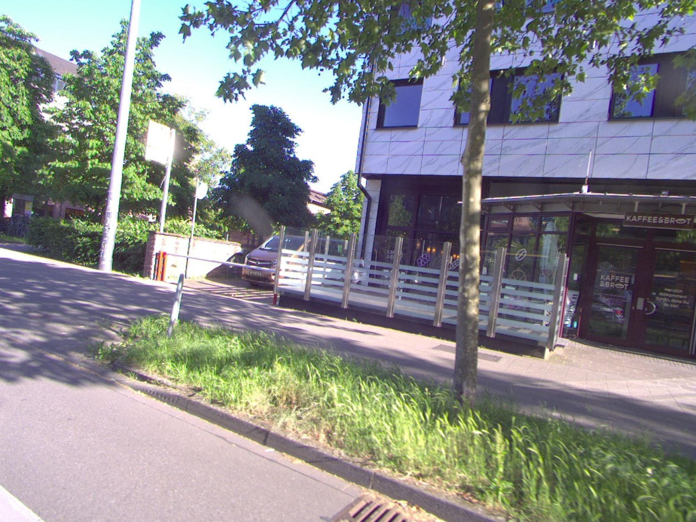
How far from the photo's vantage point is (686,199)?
9.01 m

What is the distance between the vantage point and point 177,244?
15.1 meters

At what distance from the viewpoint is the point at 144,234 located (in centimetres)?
1609

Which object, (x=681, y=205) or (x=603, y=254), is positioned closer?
(x=681, y=205)

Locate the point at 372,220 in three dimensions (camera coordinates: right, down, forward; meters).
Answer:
(0.87, -1.38, 15.43)

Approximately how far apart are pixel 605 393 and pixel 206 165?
46.0 m

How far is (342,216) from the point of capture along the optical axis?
37.6 meters

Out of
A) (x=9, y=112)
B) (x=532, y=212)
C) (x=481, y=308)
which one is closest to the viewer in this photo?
(x=481, y=308)

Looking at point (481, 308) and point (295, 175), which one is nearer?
point (481, 308)

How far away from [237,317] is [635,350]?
30.8 feet

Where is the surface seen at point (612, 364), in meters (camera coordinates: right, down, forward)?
(5.45, 2.05, 8.73)

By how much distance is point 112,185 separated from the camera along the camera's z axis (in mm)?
15398

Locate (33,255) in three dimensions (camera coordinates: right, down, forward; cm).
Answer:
(-1335, -21, 1836)

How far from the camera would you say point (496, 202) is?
11940 millimetres

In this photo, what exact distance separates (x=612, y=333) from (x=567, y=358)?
5.09 m

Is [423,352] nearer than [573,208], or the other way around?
[423,352]

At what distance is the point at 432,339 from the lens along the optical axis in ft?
31.0

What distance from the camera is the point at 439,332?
376 inches

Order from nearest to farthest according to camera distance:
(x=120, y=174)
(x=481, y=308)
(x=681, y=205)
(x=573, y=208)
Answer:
(x=481, y=308)
(x=681, y=205)
(x=573, y=208)
(x=120, y=174)

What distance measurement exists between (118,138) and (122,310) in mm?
9202

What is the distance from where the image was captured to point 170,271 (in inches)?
591

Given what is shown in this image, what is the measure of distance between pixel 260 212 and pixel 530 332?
22.9 metres

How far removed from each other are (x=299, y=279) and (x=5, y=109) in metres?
22.8
